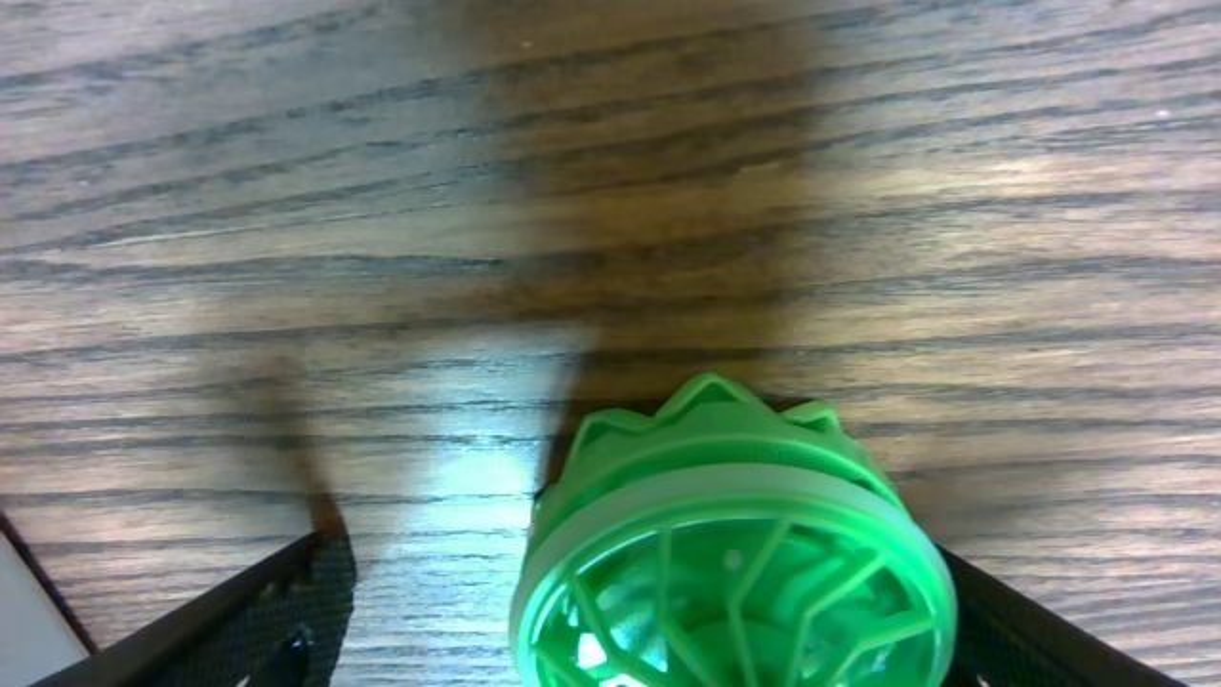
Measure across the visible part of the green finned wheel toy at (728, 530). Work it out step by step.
Actual size ≈ 4.7 cm
Edges: (533, 530), (920, 530)
Size in the image = 920 - 533 = 387 px
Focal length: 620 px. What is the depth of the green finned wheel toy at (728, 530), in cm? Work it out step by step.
Distance from the camera = focal length * actual size / size in the image = 620 * 4.7 / 387 = 7.5 cm
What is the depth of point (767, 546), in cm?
6.9
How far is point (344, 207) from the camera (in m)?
0.07
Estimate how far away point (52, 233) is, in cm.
7.4
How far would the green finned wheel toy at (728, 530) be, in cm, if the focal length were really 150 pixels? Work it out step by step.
Distance from the camera = focal length * actual size / size in the image = 150 * 4.7 / 387 = 1.8 cm
